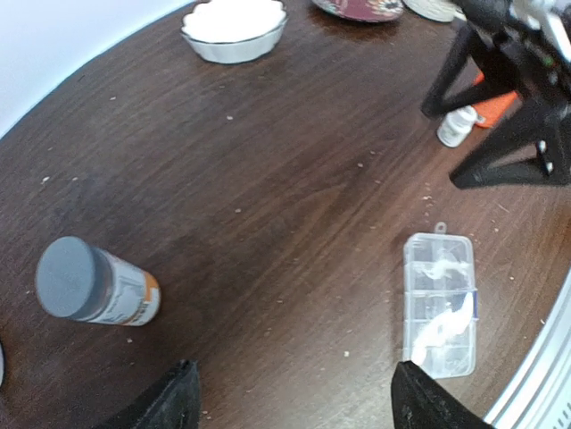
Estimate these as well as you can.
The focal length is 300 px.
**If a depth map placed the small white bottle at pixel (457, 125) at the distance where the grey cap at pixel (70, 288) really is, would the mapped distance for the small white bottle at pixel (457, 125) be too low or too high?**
Too low.

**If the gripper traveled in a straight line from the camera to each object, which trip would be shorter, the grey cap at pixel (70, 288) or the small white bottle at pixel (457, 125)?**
The grey cap.

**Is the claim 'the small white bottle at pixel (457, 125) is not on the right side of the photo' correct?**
No.

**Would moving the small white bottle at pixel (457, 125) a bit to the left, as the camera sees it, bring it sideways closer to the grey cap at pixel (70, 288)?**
Yes.

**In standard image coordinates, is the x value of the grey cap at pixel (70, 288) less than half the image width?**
Yes.

